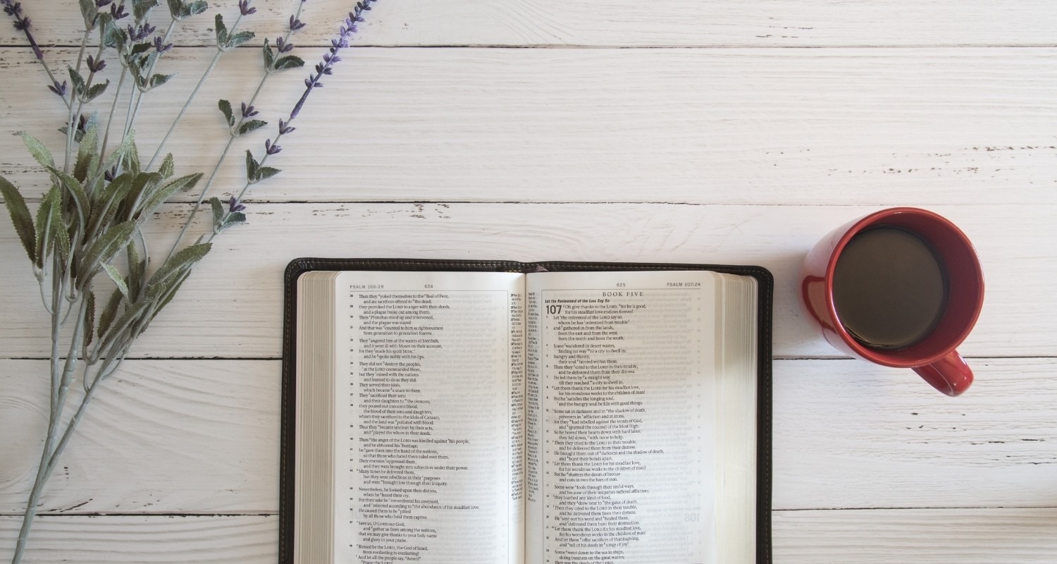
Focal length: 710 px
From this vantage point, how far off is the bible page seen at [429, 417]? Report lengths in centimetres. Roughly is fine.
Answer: Depth: 42 centimetres.
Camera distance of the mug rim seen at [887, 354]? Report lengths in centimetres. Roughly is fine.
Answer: It's roughly 39 centimetres from the lens.
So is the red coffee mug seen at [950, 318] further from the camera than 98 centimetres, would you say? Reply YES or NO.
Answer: NO
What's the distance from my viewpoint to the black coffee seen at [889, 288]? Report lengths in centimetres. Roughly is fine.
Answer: Roughly 41 centimetres.
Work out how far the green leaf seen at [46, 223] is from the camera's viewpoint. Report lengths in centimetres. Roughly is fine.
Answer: 38 centimetres or so.
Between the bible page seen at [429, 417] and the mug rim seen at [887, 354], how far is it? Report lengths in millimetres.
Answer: It comes to 260 millimetres.
